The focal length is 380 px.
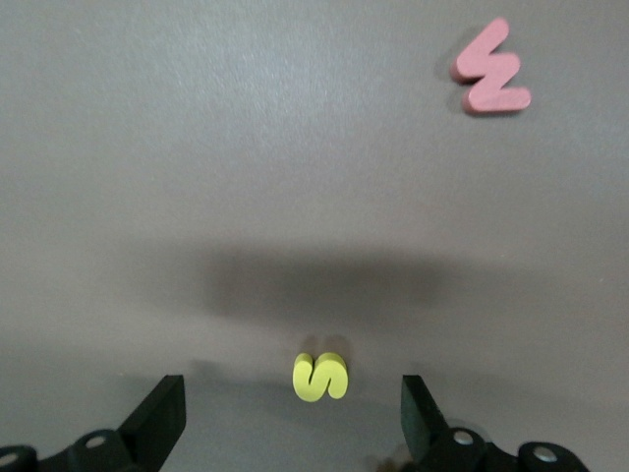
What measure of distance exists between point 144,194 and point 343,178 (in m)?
0.08

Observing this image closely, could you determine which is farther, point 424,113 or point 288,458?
point 288,458

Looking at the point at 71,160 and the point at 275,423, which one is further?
the point at 275,423

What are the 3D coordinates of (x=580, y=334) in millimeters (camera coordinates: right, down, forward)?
(121, 44, 174)

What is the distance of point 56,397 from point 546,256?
0.755ft

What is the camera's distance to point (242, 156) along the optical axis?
0.515 feet

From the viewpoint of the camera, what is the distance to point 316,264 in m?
0.17

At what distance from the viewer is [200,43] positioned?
0.15m

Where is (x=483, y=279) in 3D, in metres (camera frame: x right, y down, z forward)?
(0.073, 0.018, 0.168)

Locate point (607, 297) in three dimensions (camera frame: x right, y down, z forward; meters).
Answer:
(0.132, 0.026, 0.172)

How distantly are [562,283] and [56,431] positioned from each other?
24.1 cm

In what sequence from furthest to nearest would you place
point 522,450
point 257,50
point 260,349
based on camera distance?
point 260,349
point 257,50
point 522,450

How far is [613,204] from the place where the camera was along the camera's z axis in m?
0.17

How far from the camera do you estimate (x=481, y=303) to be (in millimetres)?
170

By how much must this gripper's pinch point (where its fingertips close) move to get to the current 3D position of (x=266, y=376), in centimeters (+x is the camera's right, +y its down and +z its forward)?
(-1.3, 0.0, 0.9)

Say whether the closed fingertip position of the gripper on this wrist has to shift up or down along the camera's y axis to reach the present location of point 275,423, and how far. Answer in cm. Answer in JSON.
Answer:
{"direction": "down", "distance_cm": 2.3}

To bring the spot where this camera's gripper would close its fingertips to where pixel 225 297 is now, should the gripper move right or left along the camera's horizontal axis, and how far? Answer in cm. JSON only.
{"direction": "left", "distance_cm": 3.0}

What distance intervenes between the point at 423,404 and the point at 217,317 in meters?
0.09

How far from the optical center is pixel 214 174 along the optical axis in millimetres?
158

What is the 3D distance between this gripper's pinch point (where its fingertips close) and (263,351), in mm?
20

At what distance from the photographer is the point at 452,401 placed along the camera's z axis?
17.8cm

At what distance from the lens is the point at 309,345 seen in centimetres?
17.1

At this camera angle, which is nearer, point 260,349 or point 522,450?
point 522,450

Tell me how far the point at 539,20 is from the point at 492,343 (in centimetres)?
13.8

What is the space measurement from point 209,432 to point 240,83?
15.6cm

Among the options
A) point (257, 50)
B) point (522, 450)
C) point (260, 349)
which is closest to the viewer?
point (522, 450)

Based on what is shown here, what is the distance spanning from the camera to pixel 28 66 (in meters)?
0.15
